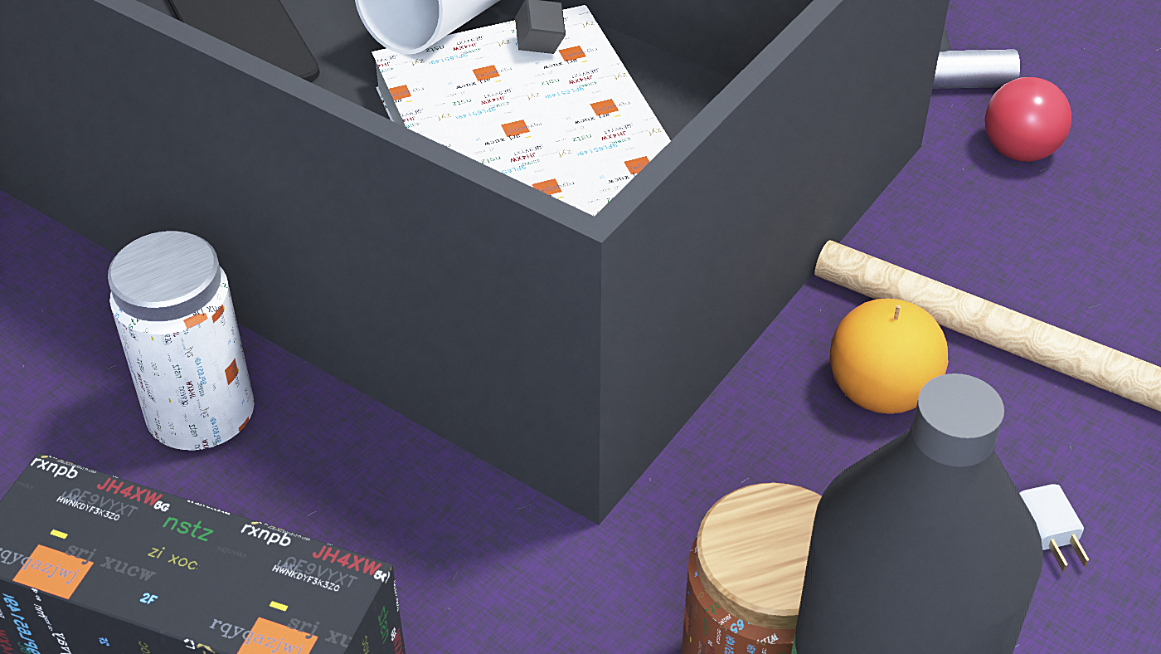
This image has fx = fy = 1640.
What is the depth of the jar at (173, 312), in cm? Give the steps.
Real size ≈ 13.2 cm
Edges: (154, 233), (207, 448)
Apparent size = √((207 - 154)² + (448 - 233)²) = 221 px
Depth = focal length · real size / apparent size = 1640 · 13.2 / 221 = 98.0 cm
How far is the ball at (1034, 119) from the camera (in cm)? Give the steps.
Real size ≈ 5.6 cm
Edges: (984, 119), (1071, 119)
Apparent size = 1071 - 984 = 87 px
Depth = focal length · real size / apparent size = 1640 · 5.6 / 87 = 105.6 cm
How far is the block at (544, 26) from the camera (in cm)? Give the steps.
Real size ≈ 3.4 cm
Edges: (516, 26), (564, 26)
Apparent size = 564 - 516 = 48 px
Depth = focal length · real size / apparent size = 1640 · 3.4 / 48 = 116.2 cm
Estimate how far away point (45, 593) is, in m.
0.64
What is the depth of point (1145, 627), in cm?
88.1
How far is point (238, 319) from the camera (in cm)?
103.4
